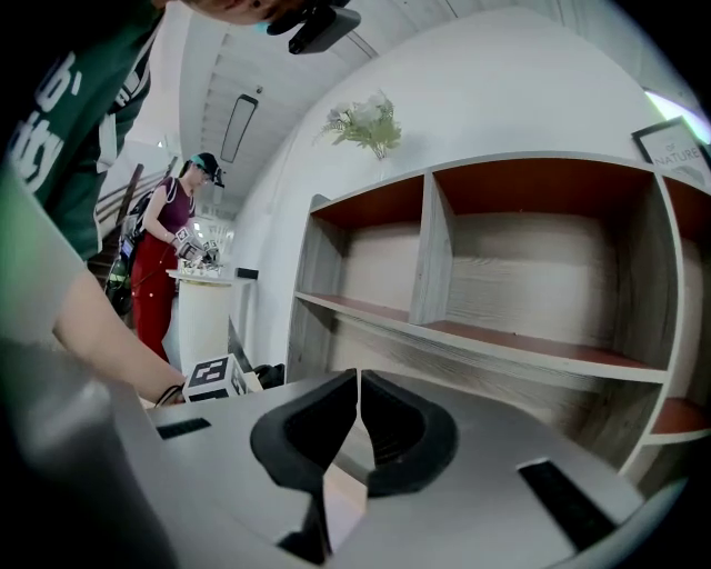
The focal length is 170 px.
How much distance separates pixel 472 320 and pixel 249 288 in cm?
161.8

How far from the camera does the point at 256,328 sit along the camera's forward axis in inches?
42.70

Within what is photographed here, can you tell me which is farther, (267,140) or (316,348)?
(267,140)

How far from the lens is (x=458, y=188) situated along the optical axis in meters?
0.212

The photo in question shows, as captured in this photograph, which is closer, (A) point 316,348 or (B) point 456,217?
(B) point 456,217

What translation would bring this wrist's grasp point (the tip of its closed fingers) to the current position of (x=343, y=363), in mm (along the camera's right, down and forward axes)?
(-32, 161, 323)

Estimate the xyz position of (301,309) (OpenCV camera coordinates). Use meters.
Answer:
(-0.149, 0.064, 0.427)

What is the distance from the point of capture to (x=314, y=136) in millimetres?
912

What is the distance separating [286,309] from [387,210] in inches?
25.13

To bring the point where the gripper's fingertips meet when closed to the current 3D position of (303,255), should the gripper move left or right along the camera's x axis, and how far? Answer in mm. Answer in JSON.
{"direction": "left", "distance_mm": 132}

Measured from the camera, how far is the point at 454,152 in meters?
0.298

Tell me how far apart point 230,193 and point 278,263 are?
4027 mm

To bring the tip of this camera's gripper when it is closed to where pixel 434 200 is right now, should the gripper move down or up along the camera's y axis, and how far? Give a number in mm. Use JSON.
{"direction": "up", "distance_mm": 168}

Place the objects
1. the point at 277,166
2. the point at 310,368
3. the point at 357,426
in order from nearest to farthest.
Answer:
the point at 357,426, the point at 310,368, the point at 277,166

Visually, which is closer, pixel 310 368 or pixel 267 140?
pixel 310 368

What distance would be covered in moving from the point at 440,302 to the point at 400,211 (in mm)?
203

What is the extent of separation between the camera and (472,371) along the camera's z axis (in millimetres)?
225

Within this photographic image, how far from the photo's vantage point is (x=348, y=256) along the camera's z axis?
0.484 meters

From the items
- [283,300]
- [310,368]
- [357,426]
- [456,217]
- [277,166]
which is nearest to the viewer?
[456,217]

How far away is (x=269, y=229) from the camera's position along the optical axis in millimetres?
1160

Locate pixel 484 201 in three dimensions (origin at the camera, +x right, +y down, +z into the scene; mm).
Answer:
(209, -138, 221)

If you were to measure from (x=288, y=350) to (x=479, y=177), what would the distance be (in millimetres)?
522

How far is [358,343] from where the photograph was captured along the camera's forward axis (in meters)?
0.404

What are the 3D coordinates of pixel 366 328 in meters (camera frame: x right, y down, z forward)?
(0.019, 0.104, 0.397)

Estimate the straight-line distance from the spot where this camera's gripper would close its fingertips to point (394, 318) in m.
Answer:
0.130

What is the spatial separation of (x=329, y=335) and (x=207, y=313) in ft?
2.495

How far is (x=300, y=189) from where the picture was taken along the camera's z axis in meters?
0.857
